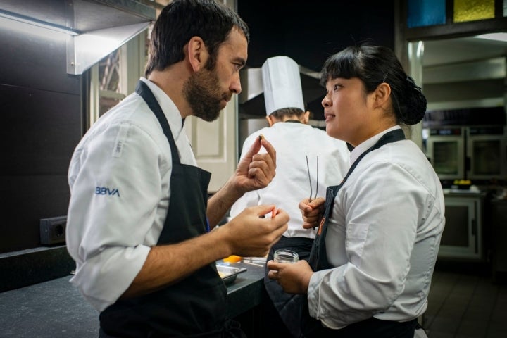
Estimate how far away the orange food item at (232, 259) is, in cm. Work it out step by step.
Edge pixels: (222, 259), (242, 259)
Physical size ≈ 9.8 cm
Size in pixels = 242 - 222 = 20 px
Focal length ≈ 410 px
Depth = focal length × physical size / size in pixels = 410 × 9.8 / 20 = 200.9 cm
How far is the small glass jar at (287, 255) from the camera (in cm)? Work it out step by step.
Edge pixels: (273, 255), (298, 256)
Physical size ≈ 8.9 cm
Size in pixels = √((298 - 273)² + (256 - 255)²) = 25 px
Depth = focal length × physical size / size in pixels = 410 × 8.9 / 25 = 146.0 cm
